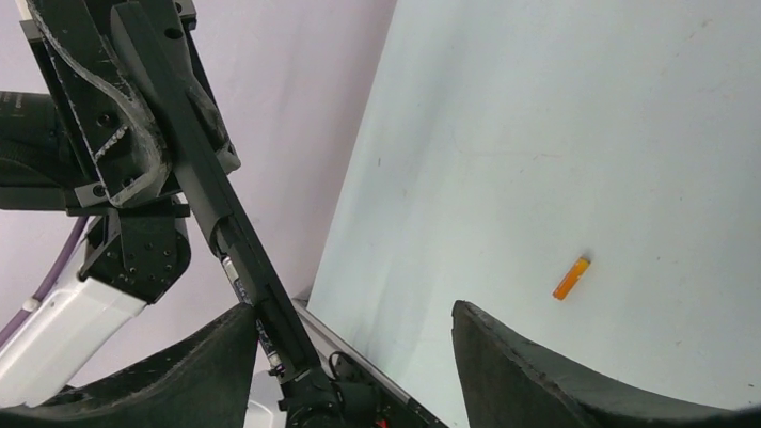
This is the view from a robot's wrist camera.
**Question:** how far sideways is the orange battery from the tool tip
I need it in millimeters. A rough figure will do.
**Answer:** right by 204 millimetres

